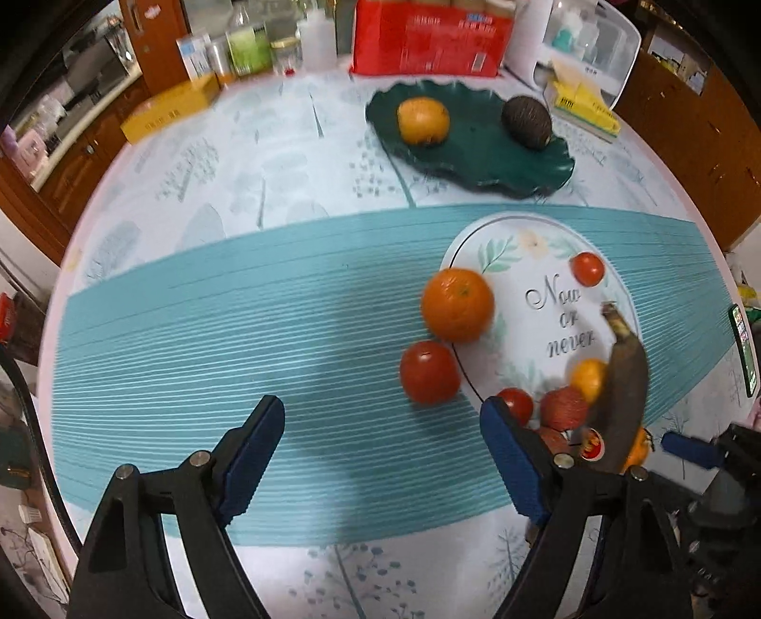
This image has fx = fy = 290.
How much is the width of the tangerine at (458, 299)? Use mm. Digits only. Answer: 44
Measure the width of the tomato at (429, 374) from the image. Use mm. Digits only. Answer: 31
Which is more close to camera, the tomato at (429, 374) or the dark avocado at (527, 119)? Answer: tomato
For this image, determine the depth of the tangerine at (458, 299). Use mm. Digits only. Answer: 158
